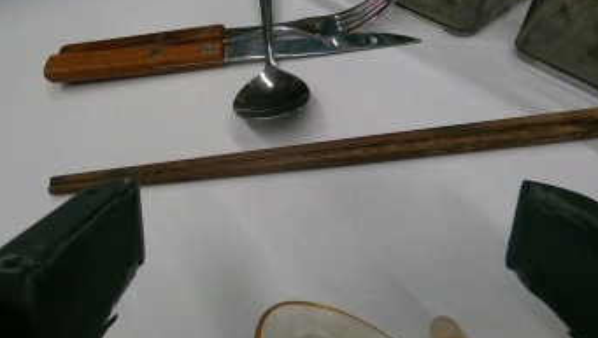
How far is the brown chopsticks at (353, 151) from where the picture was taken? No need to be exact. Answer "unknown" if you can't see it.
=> 0.16 m
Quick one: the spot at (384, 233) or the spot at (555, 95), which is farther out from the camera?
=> The spot at (555, 95)
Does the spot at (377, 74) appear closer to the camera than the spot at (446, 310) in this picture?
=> No
